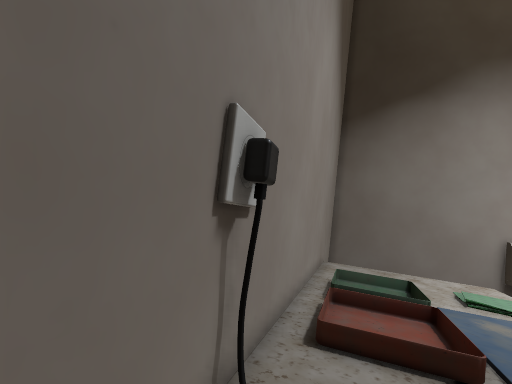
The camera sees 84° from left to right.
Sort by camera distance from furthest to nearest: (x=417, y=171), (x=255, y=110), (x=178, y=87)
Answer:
1. (x=417, y=171)
2. (x=255, y=110)
3. (x=178, y=87)

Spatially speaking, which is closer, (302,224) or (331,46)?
(302,224)

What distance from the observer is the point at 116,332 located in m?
0.144

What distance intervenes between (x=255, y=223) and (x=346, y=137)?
4.528 ft

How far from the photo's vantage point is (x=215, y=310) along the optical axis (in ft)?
0.825

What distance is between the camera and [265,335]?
0.412 metres

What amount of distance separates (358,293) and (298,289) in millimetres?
138

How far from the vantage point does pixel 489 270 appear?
1.261 m

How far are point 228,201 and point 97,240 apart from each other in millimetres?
119

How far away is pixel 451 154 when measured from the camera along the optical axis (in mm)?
1353

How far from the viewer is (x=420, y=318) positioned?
0.546m

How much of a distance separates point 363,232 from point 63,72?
4.884 ft

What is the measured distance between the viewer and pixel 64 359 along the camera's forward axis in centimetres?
11.8

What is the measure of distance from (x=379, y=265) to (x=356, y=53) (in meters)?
1.115

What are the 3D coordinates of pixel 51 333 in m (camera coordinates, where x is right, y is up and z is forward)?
(-0.080, -0.055, 0.112)

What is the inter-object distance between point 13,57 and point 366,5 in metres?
1.878

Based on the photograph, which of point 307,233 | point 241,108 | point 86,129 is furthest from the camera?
point 307,233

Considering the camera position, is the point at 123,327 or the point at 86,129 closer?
the point at 86,129

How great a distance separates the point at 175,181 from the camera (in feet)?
0.590

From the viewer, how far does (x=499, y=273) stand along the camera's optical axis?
1.249 metres

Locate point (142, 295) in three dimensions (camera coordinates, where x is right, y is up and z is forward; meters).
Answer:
(-0.063, -0.058, 0.160)

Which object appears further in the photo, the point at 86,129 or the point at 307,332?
the point at 307,332

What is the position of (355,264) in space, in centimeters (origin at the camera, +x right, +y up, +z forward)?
(49.8, -36.3, 143.8)
